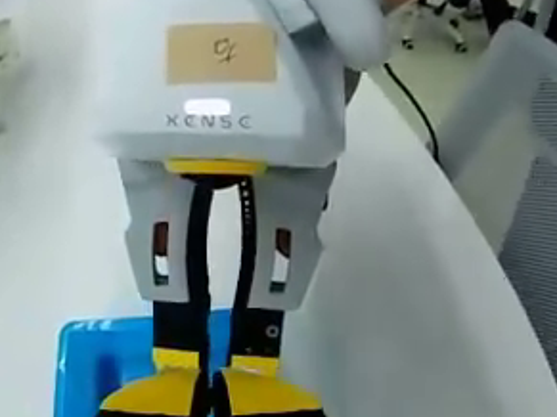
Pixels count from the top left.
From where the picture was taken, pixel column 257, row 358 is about 164 millimeters away.
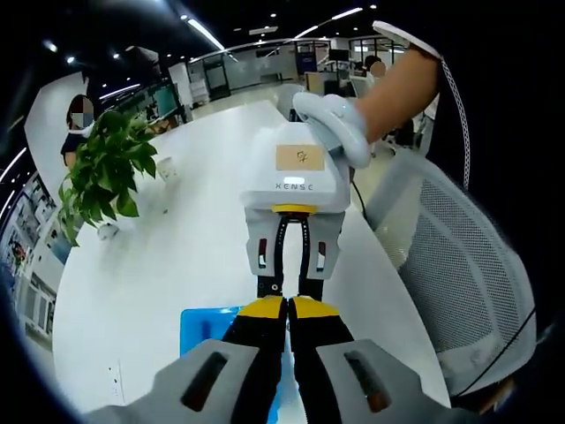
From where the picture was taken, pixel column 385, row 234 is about 343 millimeters away.
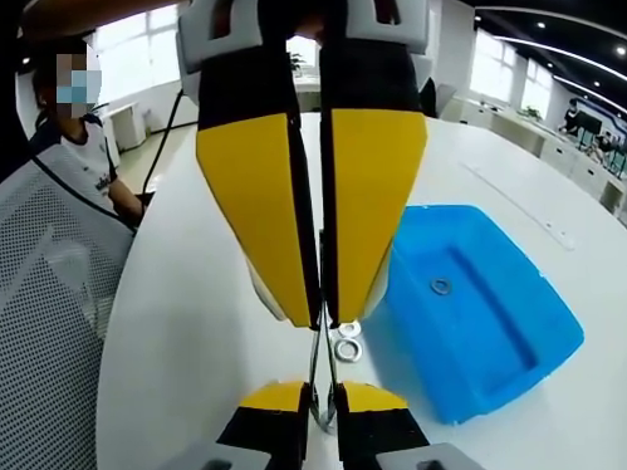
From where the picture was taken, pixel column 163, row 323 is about 177 millimeters away.
